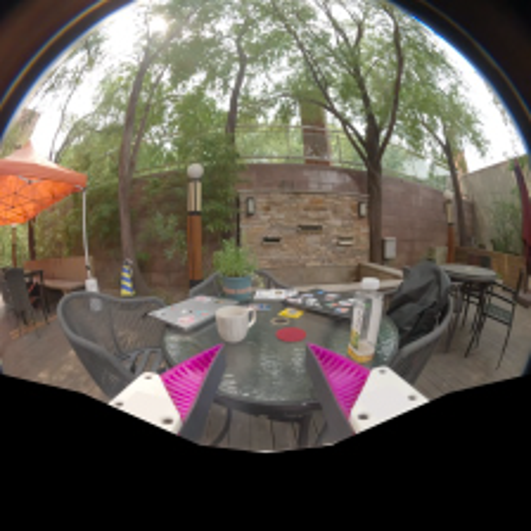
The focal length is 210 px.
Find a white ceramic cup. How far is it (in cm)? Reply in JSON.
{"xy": [233, 323], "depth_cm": 52.6}
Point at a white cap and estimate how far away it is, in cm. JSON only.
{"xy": [368, 283], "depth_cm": 42.5}
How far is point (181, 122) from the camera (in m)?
2.807
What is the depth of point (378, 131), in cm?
318.0
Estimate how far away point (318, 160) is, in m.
3.504
